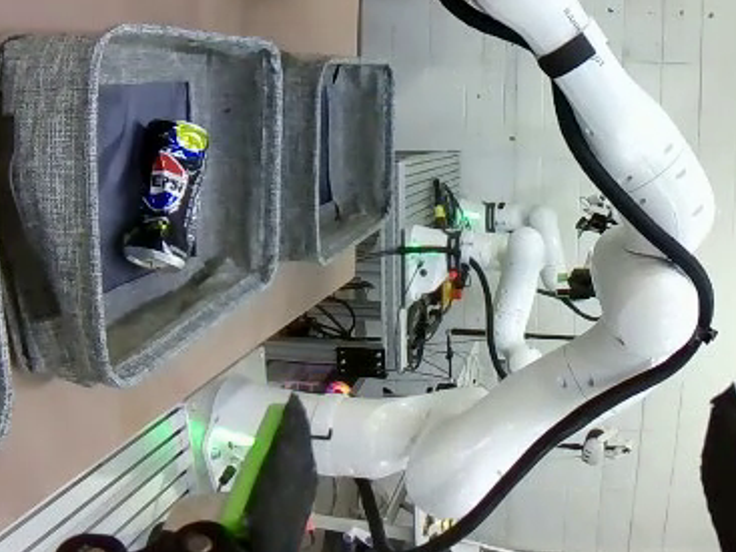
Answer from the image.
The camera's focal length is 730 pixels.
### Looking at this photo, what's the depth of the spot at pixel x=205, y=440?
0.96 m

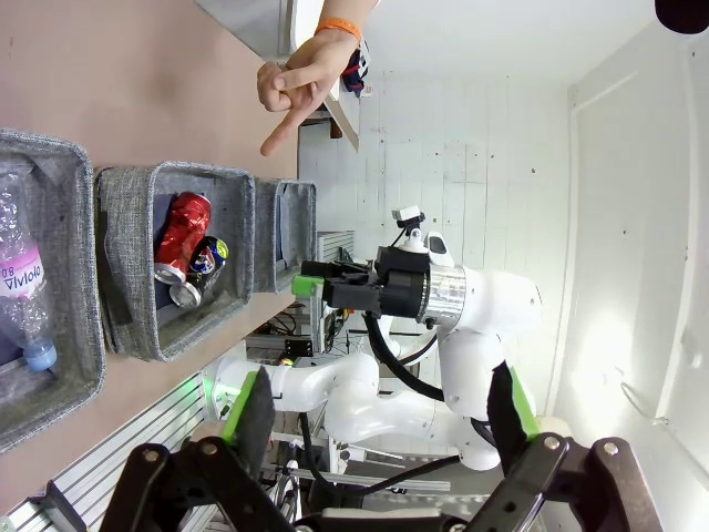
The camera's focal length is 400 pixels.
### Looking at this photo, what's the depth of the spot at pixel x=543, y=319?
3.37 m

